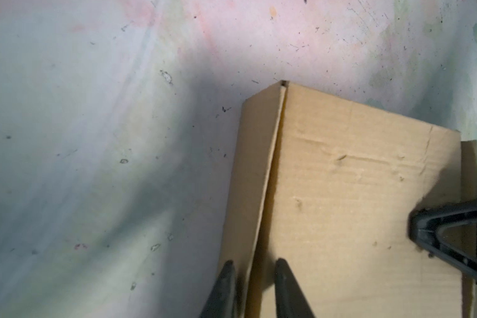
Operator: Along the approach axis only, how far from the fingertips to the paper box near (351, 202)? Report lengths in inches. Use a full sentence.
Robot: Counting only the direction the gripper points, the paper box near (351, 202) is ahead of the jaw tips by 1.1 inches.
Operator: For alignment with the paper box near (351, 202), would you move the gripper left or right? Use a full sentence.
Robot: From the hand's current position, the paper box near (351, 202) is to the right.
